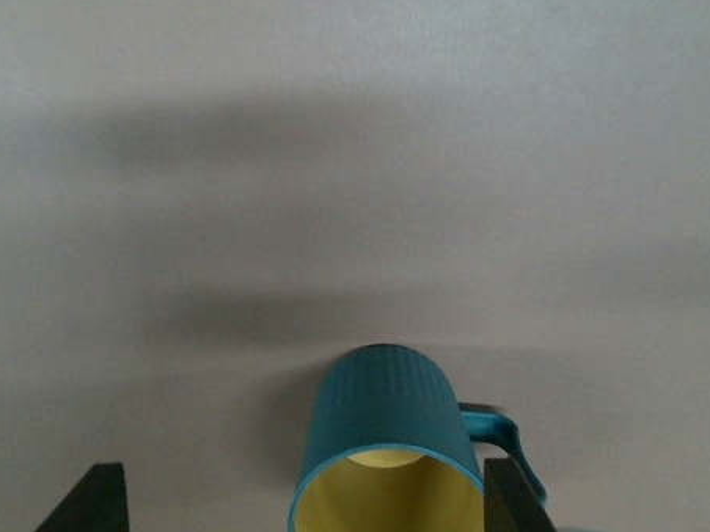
The horizontal and vertical correction to target the teal cup near (387, 504) is 32 millimetres to the right and 85 millimetres down.
The lateral move that lines the hand up with the handle near (489, 426) is 86 millimetres to the right.
From the viewpoint of this photo, the teal cup near (387, 504) is 303 millimetres away.
